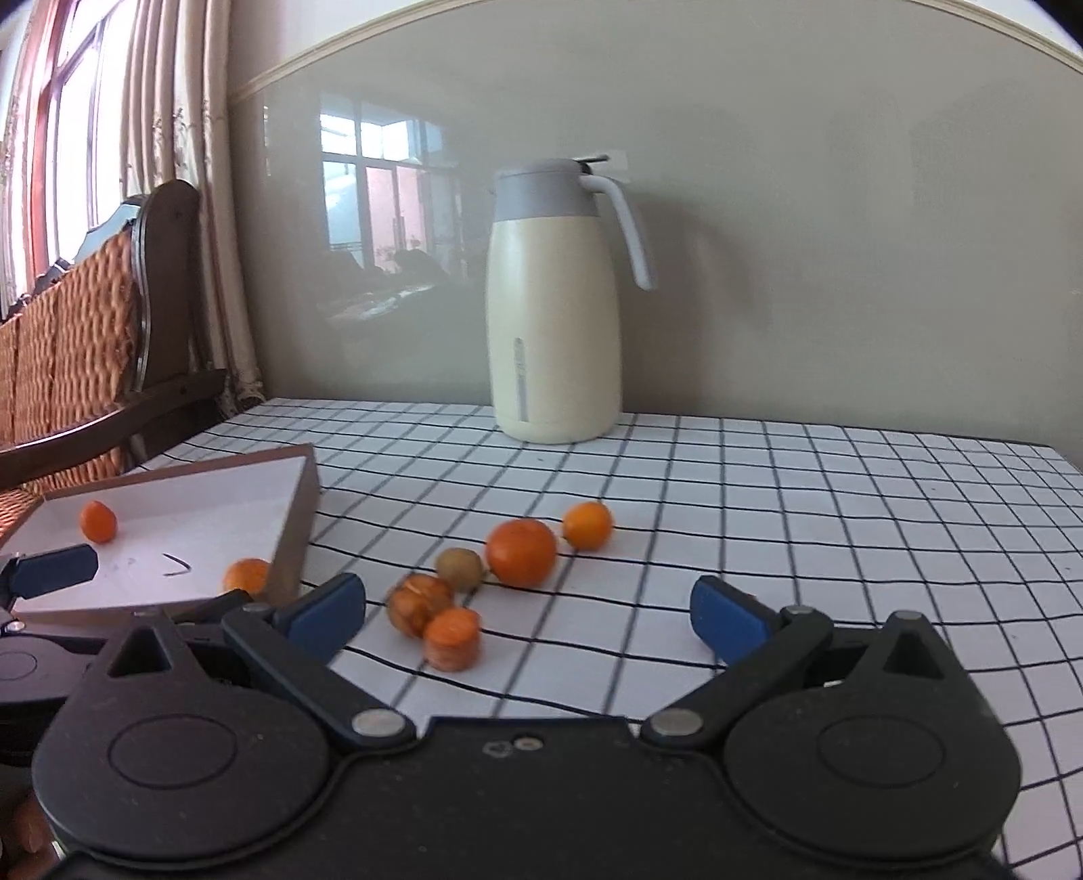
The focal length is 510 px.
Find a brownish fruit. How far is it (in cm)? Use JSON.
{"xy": [461, 569], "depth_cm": 28.3}
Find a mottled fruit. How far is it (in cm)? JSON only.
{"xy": [420, 603], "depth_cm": 24.3}
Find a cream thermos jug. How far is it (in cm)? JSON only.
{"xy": [552, 305], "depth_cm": 43.9}
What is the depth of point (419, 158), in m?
0.556
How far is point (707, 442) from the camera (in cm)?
47.0
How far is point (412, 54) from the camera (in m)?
0.497
